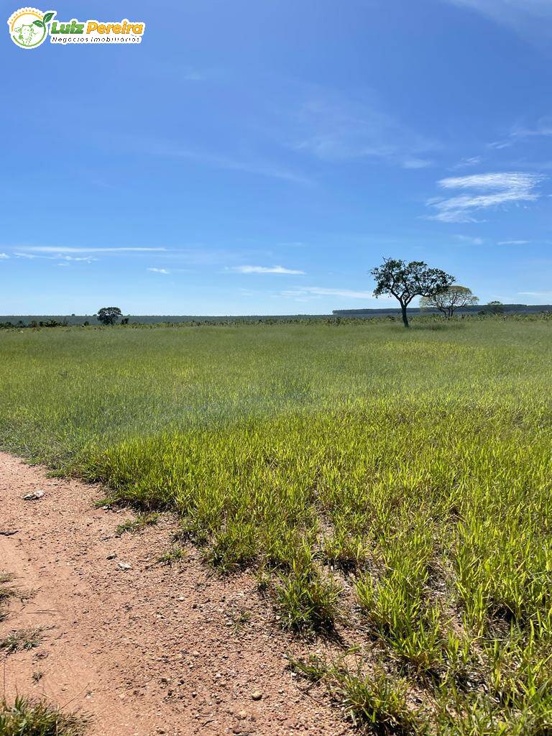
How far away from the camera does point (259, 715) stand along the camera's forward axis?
240 cm

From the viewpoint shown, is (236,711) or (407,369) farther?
(407,369)

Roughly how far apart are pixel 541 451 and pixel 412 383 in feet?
22.8

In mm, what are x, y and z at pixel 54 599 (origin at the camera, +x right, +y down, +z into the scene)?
(-2141, 2231, 3535)

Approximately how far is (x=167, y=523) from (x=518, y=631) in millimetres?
3751

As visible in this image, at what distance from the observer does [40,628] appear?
10.4 feet

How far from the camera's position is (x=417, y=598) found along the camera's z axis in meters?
3.06

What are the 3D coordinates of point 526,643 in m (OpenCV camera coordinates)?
(1.87, 2.05, 2.73)

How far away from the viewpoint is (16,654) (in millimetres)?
2885

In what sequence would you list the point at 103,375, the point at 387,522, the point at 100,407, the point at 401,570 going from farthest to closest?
the point at 103,375 > the point at 100,407 > the point at 387,522 > the point at 401,570

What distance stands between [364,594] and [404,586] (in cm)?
34

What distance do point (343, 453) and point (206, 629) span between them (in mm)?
3638

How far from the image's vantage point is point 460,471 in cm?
556

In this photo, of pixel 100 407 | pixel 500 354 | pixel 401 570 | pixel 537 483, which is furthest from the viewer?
pixel 500 354

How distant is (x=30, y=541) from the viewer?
4559 millimetres

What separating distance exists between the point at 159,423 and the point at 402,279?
5344cm

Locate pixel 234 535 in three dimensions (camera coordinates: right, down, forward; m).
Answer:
(-0.46, 1.86, 4.05)

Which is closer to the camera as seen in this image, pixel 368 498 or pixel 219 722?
pixel 219 722

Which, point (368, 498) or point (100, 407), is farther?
point (100, 407)

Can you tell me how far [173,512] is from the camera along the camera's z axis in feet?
16.1

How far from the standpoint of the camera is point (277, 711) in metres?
2.42

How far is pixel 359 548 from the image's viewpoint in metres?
3.70

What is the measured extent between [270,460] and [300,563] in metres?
2.64
